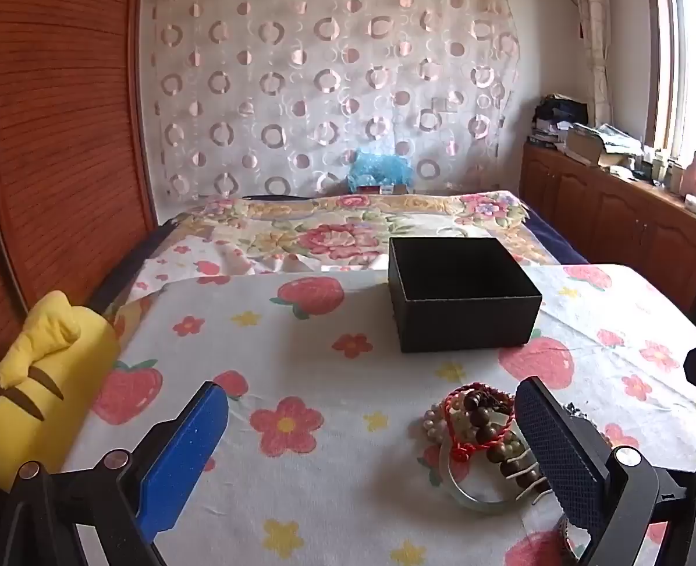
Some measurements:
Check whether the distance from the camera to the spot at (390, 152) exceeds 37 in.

yes

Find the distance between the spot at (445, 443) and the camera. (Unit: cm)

22.2

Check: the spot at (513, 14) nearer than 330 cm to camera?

yes

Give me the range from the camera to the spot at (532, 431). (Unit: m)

0.085

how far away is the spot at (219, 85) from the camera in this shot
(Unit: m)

1.785

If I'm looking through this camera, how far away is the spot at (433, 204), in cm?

143.9

